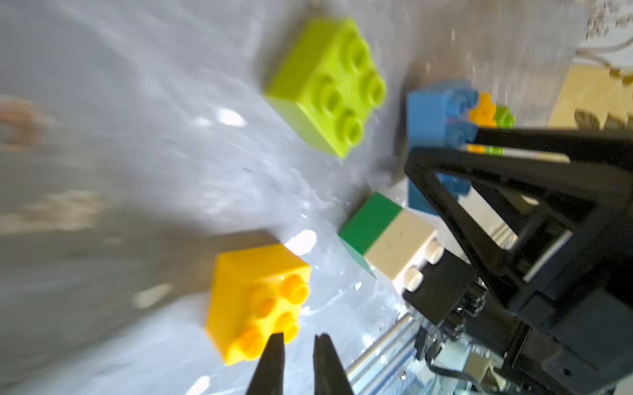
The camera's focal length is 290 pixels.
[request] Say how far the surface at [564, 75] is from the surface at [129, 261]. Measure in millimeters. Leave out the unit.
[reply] 600
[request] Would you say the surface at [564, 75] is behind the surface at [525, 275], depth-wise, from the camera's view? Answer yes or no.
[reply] Yes.
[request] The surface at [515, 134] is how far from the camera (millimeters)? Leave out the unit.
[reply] 161
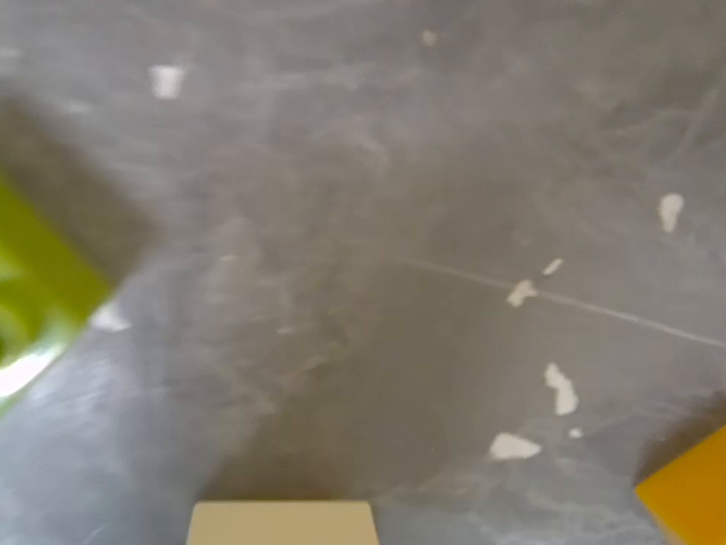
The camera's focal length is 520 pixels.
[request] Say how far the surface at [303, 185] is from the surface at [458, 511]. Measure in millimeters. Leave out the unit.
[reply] 71
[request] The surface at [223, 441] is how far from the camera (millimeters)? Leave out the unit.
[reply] 96
